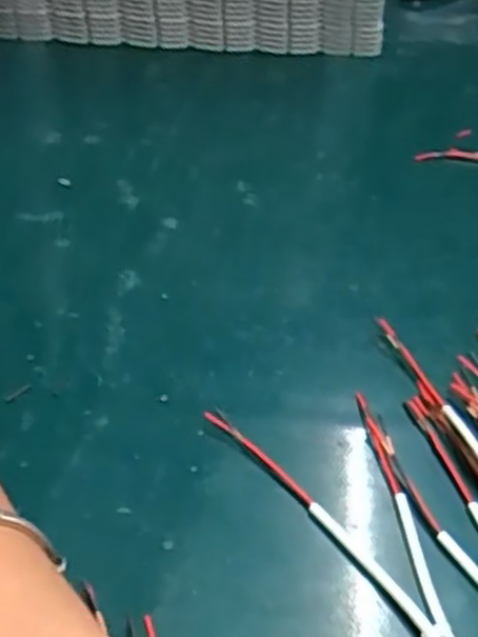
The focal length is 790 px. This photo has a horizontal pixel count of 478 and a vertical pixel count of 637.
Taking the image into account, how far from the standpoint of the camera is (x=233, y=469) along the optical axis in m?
0.32

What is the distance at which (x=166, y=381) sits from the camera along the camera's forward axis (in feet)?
1.17

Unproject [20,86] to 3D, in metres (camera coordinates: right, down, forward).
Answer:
(-0.148, -0.155, 0.616)

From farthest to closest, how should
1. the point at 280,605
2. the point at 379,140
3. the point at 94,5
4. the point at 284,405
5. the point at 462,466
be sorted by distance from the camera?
the point at 94,5
the point at 379,140
the point at 284,405
the point at 462,466
the point at 280,605

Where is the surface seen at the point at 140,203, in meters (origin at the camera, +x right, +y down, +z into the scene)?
(-0.053, -0.061, 0.472)

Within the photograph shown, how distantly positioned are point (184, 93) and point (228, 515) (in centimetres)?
38.5

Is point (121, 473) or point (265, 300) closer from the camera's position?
point (121, 473)

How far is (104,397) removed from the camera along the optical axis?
1.145 ft

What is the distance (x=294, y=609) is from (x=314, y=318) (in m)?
0.17

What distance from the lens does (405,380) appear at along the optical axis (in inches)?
14.10

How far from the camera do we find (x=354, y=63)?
0.67 m

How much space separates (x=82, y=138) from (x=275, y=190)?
0.13 meters

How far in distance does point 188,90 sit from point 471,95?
209mm

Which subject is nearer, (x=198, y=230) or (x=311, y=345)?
(x=311, y=345)

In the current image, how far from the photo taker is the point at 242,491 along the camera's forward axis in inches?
12.12

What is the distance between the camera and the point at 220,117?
0.58 metres

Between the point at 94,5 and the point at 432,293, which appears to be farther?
the point at 94,5

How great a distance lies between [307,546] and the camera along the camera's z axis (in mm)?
283

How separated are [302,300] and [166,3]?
0.34m

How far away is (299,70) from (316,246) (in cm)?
25.8

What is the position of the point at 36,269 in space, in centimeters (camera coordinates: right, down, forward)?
(-9.9, -2.2, 42.1)

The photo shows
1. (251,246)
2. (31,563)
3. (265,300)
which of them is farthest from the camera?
(251,246)

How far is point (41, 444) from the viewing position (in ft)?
1.06
